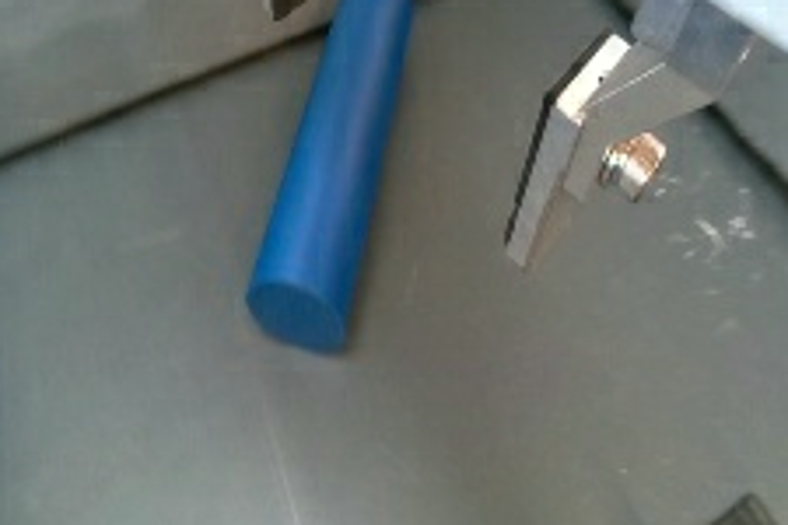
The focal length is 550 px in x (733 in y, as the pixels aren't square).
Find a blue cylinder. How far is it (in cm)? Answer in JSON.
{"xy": [302, 288], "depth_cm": 20.0}
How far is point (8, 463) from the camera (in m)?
0.210
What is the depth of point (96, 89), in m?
0.286
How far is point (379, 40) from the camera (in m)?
0.264
